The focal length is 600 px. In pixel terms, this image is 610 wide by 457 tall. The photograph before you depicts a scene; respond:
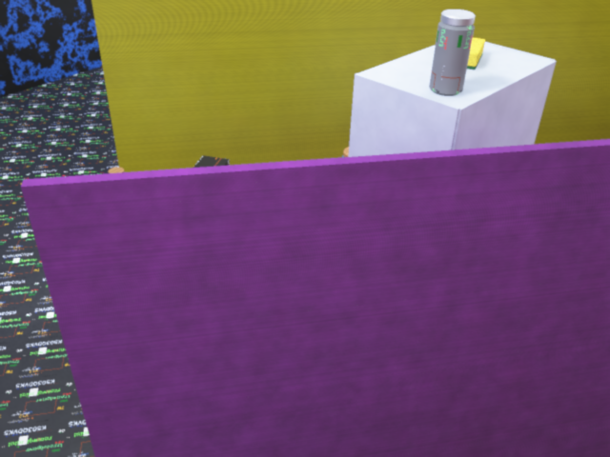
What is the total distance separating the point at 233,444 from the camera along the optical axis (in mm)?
1195

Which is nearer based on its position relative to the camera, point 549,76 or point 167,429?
point 167,429

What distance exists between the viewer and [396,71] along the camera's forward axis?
116.1cm

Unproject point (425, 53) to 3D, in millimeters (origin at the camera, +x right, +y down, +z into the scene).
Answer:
(253, -367, 1259)

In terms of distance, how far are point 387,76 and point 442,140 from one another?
176 millimetres

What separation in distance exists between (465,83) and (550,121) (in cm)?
121.1

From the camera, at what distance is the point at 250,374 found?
1.093 meters

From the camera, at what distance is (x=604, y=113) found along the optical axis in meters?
2.201

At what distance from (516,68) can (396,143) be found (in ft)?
0.992

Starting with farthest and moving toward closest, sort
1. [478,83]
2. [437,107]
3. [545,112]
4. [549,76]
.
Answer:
[545,112], [549,76], [478,83], [437,107]

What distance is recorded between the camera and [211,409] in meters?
1.125

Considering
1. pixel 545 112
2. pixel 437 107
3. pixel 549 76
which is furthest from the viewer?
pixel 545 112

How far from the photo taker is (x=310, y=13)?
1785 mm

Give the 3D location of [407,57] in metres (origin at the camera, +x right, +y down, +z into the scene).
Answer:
(0.211, -0.352, 1.235)

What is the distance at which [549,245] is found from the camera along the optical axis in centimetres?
106.0

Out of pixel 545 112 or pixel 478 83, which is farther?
pixel 545 112

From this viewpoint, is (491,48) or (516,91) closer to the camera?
(516,91)

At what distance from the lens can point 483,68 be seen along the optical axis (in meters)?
1.194

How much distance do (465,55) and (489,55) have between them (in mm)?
271

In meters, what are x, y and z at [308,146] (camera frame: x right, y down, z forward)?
(0.011, -0.279, 2.032)

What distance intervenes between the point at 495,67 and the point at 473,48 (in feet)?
0.193

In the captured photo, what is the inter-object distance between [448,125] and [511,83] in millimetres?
188

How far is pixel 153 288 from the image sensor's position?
3.084 feet
